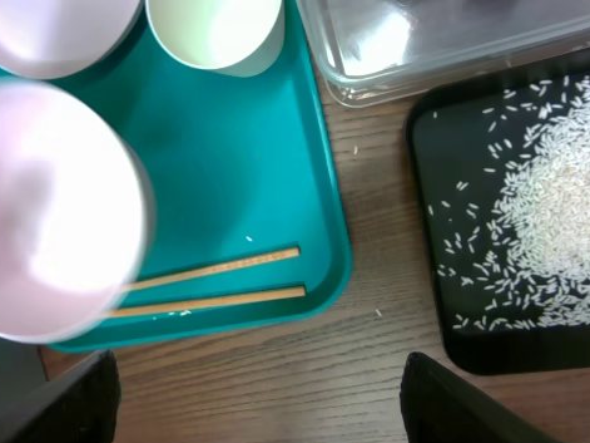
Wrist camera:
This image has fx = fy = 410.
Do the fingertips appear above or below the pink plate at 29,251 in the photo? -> The fingertips appear below the pink plate at 29,251 in the photo.
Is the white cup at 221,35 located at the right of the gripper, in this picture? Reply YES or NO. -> NO
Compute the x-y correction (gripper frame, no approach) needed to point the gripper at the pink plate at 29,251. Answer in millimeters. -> The gripper should go 137mm to the left and 44mm down.
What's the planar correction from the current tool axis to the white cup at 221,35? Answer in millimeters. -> To line the gripper up with the white cup at 221,35 in its own frame, it should move 23mm to the left and 73mm up.
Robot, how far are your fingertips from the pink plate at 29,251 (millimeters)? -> About 201mm from the pink plate at 29,251.
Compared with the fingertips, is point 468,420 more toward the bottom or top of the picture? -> Point 468,420 is closer to the bottom edge than the fingertips.
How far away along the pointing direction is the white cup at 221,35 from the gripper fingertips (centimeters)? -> About 18.4cm along the axis.
